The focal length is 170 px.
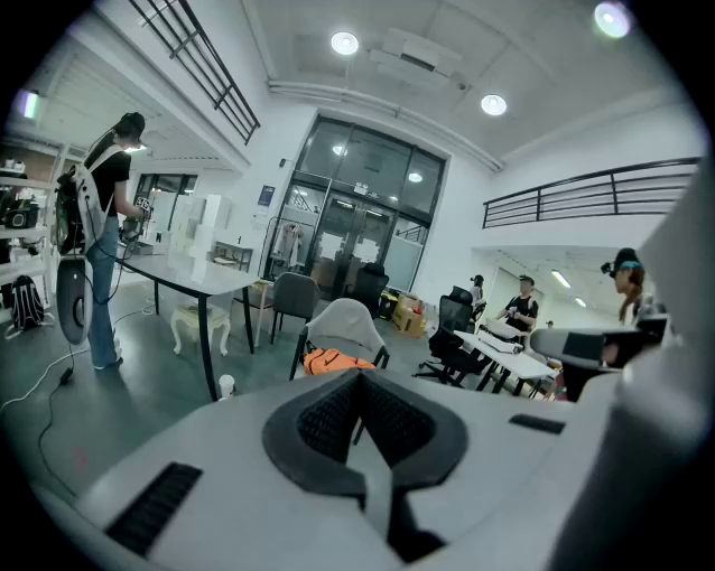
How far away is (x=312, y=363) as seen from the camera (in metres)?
0.766

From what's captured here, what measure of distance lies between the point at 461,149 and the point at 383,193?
2.481 meters

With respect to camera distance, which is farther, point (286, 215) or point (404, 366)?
point (286, 215)

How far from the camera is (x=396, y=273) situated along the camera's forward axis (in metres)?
4.044

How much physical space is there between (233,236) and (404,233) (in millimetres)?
3886

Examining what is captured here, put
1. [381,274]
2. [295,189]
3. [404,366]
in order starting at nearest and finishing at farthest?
[404,366], [381,274], [295,189]

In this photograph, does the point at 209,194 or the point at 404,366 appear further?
the point at 209,194

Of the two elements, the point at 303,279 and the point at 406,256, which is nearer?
the point at 303,279

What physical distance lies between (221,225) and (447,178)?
527.0cm

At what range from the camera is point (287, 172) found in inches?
120.41

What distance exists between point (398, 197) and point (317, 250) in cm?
229.8

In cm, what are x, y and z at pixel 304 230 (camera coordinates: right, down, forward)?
(-113.7, -119.1, 344.5)

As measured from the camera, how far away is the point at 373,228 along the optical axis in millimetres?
3783

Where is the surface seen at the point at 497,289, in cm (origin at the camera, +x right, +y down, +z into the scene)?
(401.8, 10.9, 409.4)

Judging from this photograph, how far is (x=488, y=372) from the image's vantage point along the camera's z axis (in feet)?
4.237

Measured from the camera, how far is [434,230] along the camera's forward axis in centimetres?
364.0

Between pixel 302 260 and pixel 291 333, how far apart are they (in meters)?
1.984

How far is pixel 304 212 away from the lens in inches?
139.76

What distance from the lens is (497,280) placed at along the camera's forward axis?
405.9 cm

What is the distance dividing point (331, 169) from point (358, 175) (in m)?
0.642

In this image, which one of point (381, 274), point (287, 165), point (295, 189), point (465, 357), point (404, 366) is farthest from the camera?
point (295, 189)

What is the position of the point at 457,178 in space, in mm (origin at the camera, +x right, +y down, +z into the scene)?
(2508, -2681, 3475)

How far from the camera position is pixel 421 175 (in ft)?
12.337
